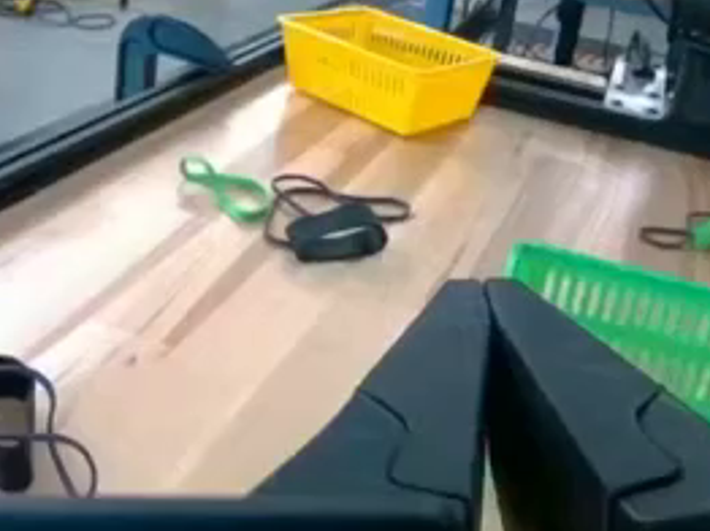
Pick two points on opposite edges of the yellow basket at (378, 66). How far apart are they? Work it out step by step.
Physical size ≈ 16.1 cm
Edge pixels: (283, 33), (474, 102)
Apparent size = √((474 - 283)² + (102 - 33)²) = 203 px
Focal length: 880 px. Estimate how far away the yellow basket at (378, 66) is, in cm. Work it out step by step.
Distance from the camera = focal length · physical size / apparent size = 880 · 16.1 / 203 = 69.8 cm
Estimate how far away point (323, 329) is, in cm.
41.2
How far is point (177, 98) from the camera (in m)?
0.62
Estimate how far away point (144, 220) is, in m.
0.48
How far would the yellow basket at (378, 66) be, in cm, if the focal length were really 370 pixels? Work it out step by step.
Distance from the camera = focal length · physical size / apparent size = 370 · 16.1 / 203 = 29.3 cm
